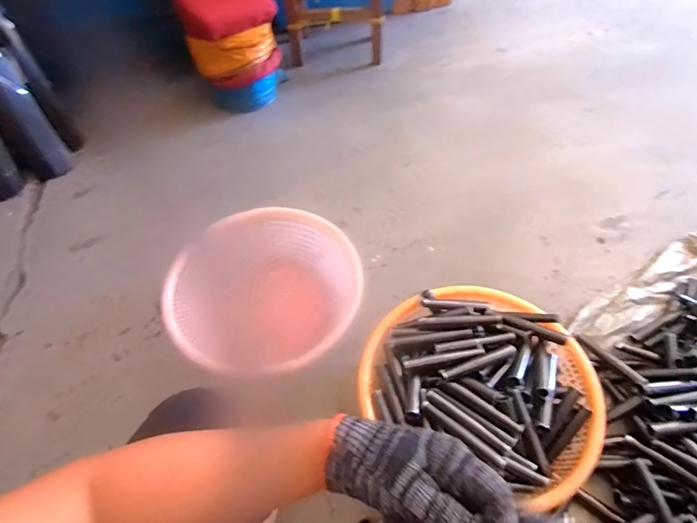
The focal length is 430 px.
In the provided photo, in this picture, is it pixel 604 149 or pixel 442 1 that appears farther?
pixel 442 1

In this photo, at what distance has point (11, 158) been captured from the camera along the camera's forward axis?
4.066 feet

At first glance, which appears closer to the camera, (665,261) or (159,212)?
(665,261)

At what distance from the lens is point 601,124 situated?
1362 mm

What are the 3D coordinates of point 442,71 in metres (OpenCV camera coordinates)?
(0.333, -0.676, 1.545)

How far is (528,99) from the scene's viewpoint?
1458 mm

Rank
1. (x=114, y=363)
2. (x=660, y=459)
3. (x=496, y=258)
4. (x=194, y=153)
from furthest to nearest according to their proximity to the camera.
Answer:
1. (x=194, y=153)
2. (x=496, y=258)
3. (x=114, y=363)
4. (x=660, y=459)

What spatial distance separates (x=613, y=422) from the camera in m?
0.807

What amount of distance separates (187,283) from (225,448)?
65.1cm

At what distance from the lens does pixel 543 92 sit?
1.472 metres

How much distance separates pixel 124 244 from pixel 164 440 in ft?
3.095

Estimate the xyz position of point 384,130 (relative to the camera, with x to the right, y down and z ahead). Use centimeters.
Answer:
(11.2, -41.1, 136.2)

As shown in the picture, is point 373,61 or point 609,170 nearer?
point 609,170

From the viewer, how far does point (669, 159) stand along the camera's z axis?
4.092 feet

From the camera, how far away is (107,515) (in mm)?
305

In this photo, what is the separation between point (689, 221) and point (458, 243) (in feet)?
1.905

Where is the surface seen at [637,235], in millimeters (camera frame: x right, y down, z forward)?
(717, -64, 1079)

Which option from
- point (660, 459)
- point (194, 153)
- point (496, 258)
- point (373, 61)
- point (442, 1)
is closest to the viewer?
point (660, 459)

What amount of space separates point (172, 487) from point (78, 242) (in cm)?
103.7

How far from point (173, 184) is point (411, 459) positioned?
1.185 meters

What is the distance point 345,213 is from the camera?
1.148 metres

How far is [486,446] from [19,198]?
53.47 inches

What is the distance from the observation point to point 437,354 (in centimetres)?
79.0
